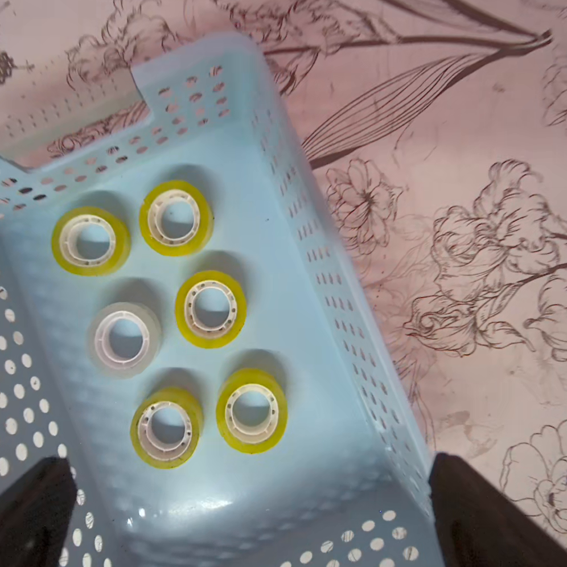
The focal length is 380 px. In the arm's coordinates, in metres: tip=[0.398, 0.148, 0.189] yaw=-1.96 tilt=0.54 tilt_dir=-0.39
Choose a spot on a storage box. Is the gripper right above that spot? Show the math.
Storage box: pixel (310, 340)
Going straight down, the gripper lands at: (252, 360)
Error right in the image ~ 0.041 m
Error up in the image ~ 0.014 m
Image right, in the arm's axes = (cos(yaw), sin(yaw)) = (cos(-1.96), sin(-1.96)) = (-0.379, -0.925)
Image up, in the arm's axes = (-sin(yaw), cos(yaw)) = (0.925, -0.379)
Move = error right * image right + error up * image up = 0.041 * (-0.379, -0.925) + 0.014 * (0.925, -0.379) = (-0.003, -0.043) m
New position = tip + move = (0.398, 0.148) + (-0.003, -0.043) = (0.395, 0.105) m
Length of the move = sqrt((-0.003)**2 + (-0.043)**2) = 0.043 m
Lined up (within 0.02 m)? 0.043 >= 0.02, so no
